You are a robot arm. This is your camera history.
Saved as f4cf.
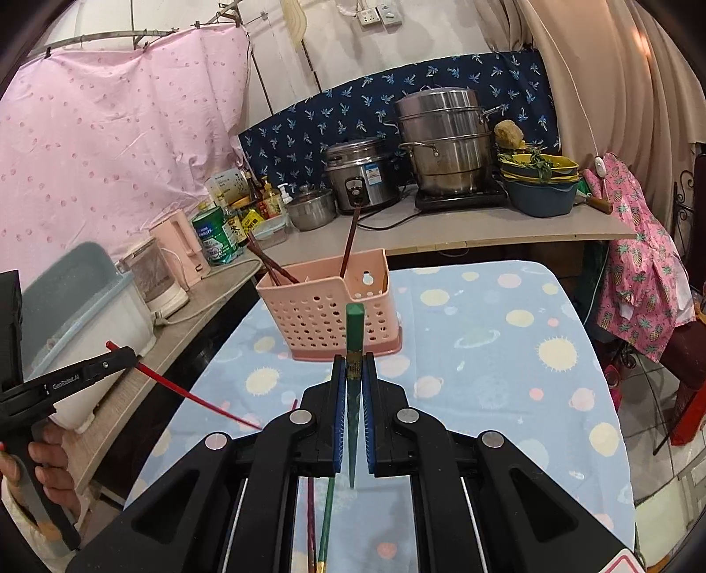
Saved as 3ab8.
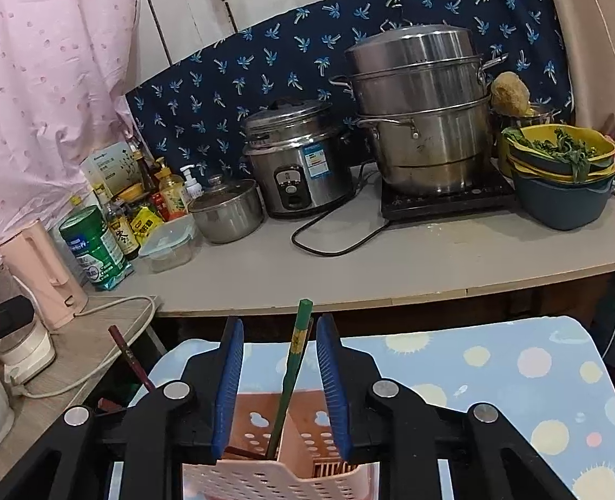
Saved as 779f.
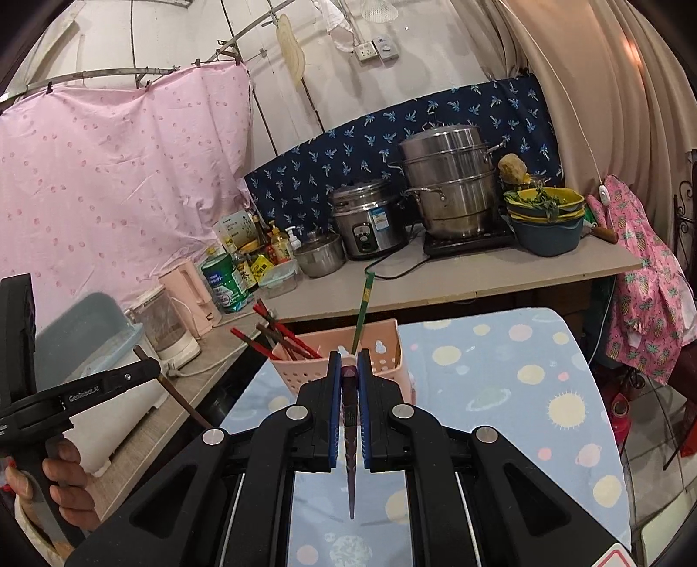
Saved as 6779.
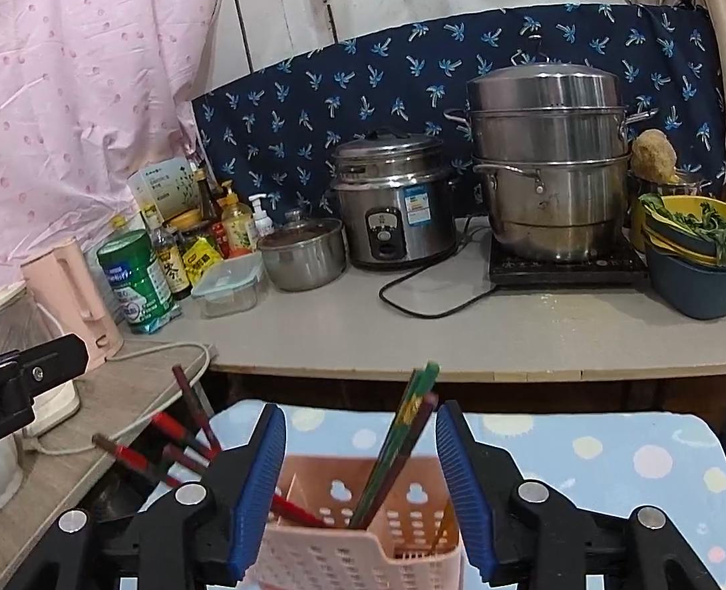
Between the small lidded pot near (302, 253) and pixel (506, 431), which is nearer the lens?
pixel (506, 431)

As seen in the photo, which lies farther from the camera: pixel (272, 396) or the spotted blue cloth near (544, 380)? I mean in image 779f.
pixel (272, 396)

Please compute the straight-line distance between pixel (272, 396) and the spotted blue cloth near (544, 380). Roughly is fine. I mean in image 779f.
approximately 50 cm

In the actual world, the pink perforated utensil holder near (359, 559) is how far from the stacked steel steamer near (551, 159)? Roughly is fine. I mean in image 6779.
approximately 57 cm

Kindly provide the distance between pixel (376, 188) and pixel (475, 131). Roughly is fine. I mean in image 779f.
approximately 39 cm

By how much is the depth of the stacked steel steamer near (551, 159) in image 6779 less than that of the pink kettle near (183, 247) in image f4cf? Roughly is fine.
19 cm

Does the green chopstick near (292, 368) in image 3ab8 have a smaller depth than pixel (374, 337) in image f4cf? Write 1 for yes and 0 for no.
1

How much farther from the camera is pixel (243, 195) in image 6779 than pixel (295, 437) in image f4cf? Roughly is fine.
116 cm

